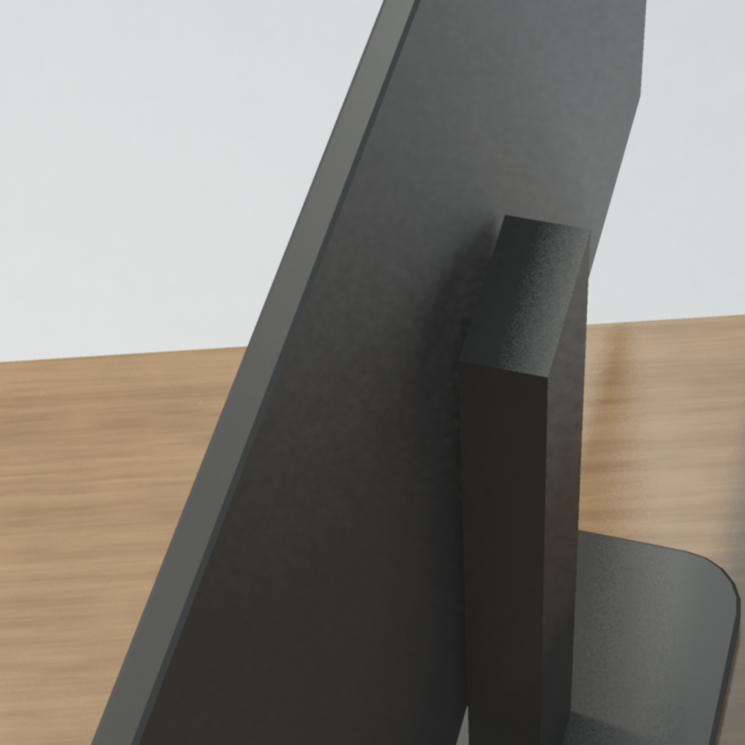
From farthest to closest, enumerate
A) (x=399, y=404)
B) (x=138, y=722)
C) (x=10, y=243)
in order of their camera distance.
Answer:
(x=10, y=243)
(x=399, y=404)
(x=138, y=722)

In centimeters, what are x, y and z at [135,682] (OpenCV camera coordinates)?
(-4.1, 5.3, 40.0)

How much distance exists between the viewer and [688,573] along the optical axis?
0.904m

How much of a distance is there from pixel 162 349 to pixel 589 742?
104.4cm

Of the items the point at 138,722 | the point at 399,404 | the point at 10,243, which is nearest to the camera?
the point at 138,722

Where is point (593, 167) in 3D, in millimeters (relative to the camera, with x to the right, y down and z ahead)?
(81, -75, 851)

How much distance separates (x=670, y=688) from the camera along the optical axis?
2.861 feet

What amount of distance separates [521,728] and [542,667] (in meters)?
0.040

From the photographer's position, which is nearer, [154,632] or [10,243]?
[154,632]

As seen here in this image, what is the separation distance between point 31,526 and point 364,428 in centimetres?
43.9

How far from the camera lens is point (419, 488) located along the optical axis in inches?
24.25

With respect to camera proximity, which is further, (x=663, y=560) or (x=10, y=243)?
(x=10, y=243)

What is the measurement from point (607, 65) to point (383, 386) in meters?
0.327

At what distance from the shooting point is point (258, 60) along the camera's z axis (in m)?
2.062

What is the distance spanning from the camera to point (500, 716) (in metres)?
0.774

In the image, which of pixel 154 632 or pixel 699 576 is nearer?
pixel 154 632

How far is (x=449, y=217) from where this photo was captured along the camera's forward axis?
586mm

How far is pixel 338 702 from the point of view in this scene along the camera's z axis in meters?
0.560

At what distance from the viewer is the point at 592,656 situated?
88.2 cm

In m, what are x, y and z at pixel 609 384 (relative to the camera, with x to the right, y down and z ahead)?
(0.100, 0.005, 0.976)

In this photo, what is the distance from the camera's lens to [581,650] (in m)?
0.884

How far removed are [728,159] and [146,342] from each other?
0.518m

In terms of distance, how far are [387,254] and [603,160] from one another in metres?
0.373
